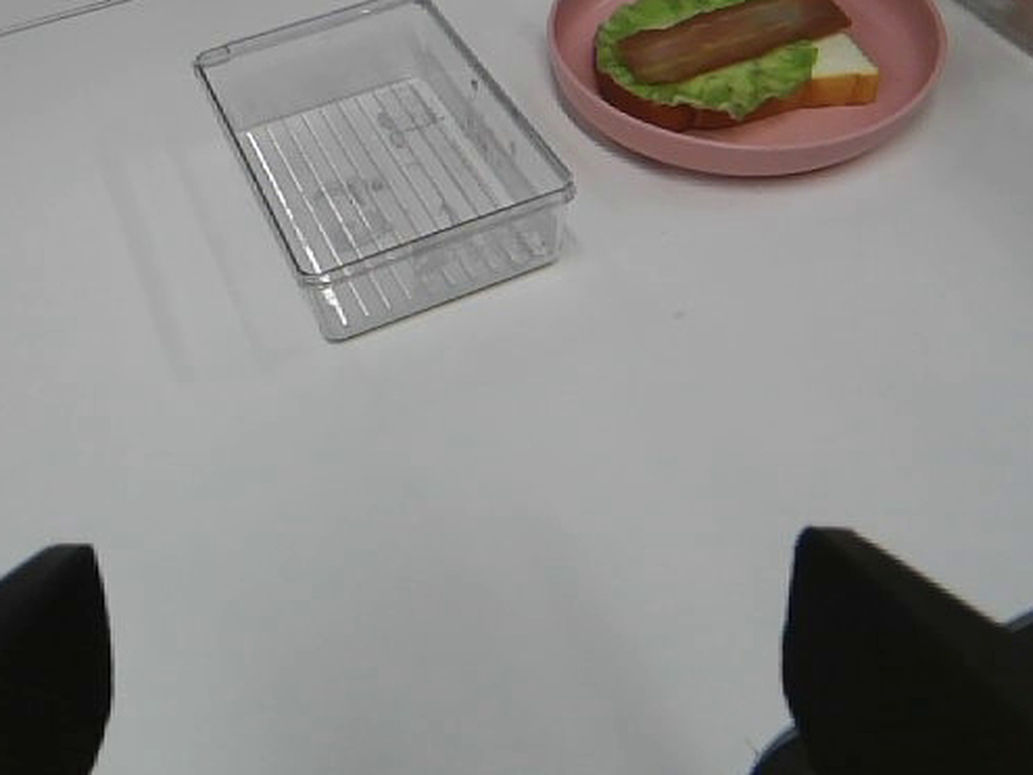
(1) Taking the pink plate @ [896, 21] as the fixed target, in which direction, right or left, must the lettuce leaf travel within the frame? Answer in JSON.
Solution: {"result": "right"}
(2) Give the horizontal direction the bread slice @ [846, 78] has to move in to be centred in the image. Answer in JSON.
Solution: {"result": "left"}
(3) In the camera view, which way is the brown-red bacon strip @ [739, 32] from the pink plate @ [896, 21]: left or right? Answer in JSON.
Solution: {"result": "left"}
